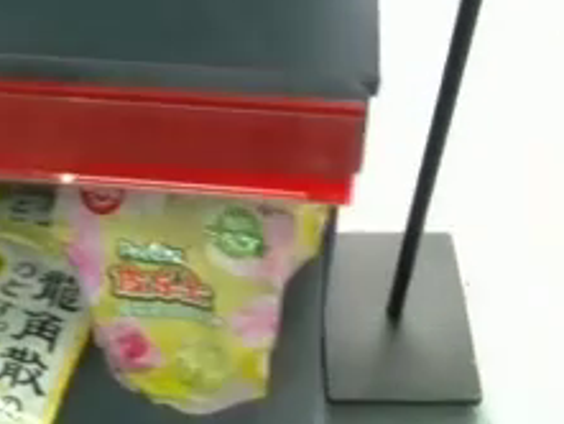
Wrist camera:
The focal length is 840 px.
sensor-to-spot at pixel (95, 131) distance - 0.32 m
the spot at pixel (458, 203) depth estimate - 1.41 m
range offset the spot at pixel (6, 274) behind the spot at pixel (3, 54) - 0.40 m
the pale snack bag located at (190, 282) camera range - 0.58 m
point-to-point distance the spot at pixel (136, 325)–the pale snack bag located at (190, 282) - 0.07 m
camera-to-spot at pixel (82, 335) distance - 0.69 m
the spot at pixel (136, 325) camera depth - 0.62 m
the spot at pixel (338, 159) camera range - 0.32 m
